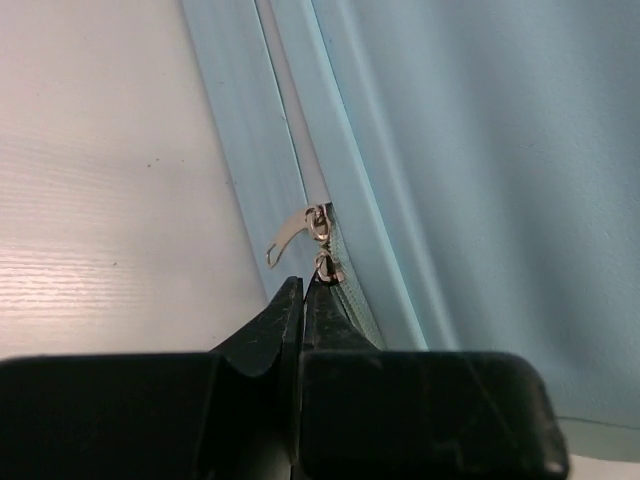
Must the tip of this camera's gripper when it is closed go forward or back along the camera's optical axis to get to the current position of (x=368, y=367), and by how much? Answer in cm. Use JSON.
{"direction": "back", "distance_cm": 11.6}

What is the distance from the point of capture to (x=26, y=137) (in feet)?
0.709

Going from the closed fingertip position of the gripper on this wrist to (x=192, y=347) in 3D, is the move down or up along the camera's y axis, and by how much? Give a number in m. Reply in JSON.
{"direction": "down", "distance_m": 0.045}

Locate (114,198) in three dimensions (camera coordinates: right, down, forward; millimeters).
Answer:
(-124, -28, 231)

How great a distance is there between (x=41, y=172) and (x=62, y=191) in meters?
0.014

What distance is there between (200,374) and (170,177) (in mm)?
239

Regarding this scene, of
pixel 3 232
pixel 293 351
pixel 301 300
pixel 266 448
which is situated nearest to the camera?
pixel 266 448

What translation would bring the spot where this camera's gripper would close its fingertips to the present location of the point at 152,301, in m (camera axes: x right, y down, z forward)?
(-0.095, 0.017, 0.081)

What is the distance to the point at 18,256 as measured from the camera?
202mm

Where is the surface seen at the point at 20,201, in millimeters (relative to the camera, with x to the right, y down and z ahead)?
(-163, -24, 208)

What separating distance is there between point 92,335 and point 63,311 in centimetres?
2.0

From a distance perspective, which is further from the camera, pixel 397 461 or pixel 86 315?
pixel 86 315

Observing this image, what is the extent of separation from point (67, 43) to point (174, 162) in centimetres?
9.4

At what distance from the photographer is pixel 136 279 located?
22.8 centimetres

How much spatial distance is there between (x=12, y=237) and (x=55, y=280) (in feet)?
0.100

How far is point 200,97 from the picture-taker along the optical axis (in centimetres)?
27.0

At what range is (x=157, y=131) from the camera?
0.251 metres

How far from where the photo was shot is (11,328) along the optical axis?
0.195m

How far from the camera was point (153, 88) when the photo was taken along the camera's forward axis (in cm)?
25.6

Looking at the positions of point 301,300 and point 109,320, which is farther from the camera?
point 109,320

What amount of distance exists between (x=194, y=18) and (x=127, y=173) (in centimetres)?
11.0

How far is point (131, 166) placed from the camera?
0.239 m

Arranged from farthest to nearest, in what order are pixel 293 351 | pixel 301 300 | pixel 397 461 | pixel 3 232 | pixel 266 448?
pixel 3 232
pixel 301 300
pixel 293 351
pixel 266 448
pixel 397 461

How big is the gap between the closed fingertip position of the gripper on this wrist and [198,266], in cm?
12.2

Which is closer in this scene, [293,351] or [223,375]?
[223,375]

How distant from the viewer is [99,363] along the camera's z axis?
3.4 cm

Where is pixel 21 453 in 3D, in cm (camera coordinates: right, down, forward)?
(-2.3, 1.6, 2.9)
